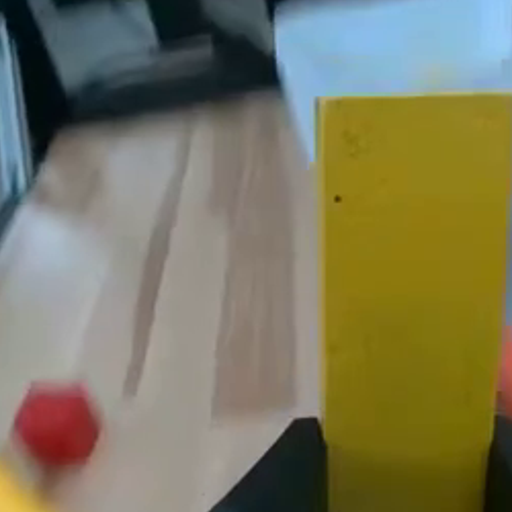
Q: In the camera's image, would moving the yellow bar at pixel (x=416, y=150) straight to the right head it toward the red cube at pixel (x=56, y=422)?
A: no
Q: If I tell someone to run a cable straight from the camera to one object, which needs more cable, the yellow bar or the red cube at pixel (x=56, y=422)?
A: the red cube
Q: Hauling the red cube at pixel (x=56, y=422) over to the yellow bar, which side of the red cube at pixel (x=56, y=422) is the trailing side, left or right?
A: left
